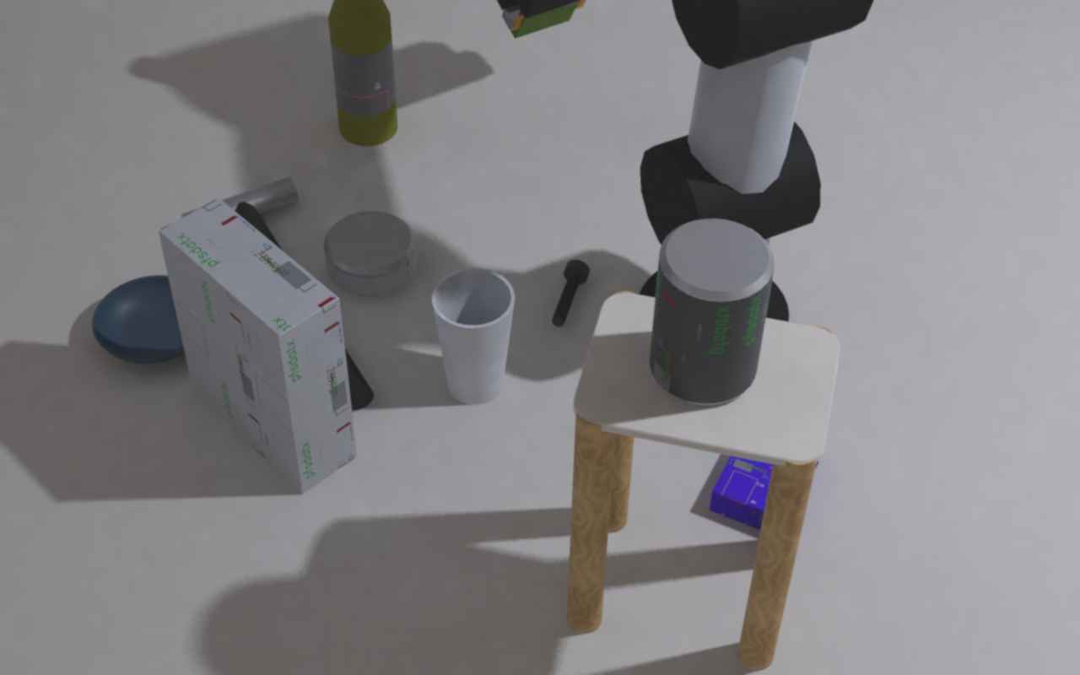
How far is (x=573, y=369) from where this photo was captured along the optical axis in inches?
58.70

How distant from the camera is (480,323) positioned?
4.781ft

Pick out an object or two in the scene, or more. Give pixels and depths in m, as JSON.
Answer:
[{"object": "box", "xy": [261, 342], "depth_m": 1.280}, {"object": "bowl", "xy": [139, 321], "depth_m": 1.517}]

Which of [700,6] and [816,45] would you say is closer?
[700,6]

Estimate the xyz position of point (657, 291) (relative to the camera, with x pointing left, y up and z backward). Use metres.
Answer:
(-0.077, 0.030, -1.085)

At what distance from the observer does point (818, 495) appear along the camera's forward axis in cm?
140.0

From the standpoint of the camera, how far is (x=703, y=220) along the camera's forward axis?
3.572 ft

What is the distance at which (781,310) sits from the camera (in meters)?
1.495

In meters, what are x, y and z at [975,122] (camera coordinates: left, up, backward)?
(-0.451, 0.222, -1.725)

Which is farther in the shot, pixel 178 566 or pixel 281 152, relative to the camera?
pixel 281 152

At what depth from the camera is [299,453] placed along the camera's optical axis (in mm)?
1355

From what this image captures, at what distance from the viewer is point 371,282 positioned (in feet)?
5.020

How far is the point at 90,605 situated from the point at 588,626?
1.292 ft

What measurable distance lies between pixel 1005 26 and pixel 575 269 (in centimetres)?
62.5

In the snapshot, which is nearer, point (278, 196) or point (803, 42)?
point (803, 42)

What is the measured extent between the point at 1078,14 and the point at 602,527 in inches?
38.75

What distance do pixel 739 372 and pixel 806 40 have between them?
27.3cm

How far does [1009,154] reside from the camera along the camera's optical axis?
1692 mm
